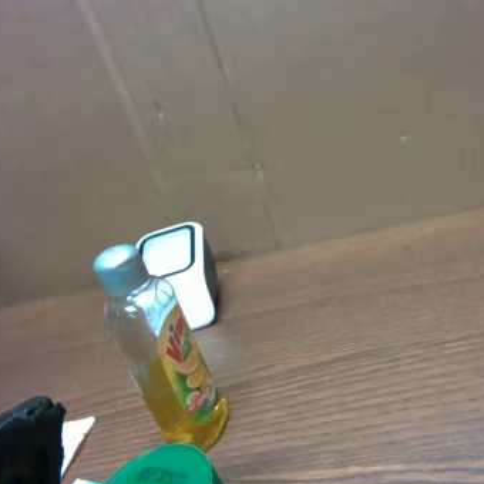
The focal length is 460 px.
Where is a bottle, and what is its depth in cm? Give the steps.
Pixel: (153, 336)
Opposite edges: (126, 363), (191, 332)
Apparent span = √((191 − 126)² + (363 − 332)²) = 72 px
True span ≈ 4.9 cm
Depth = focal length × true span / apparent span = 460 × 4.9 / 72 = 31.3 cm
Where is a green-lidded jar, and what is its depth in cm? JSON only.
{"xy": [168, 483], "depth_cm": 22.6}
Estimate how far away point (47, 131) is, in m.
0.62
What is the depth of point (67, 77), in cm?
58.8
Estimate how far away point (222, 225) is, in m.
0.66
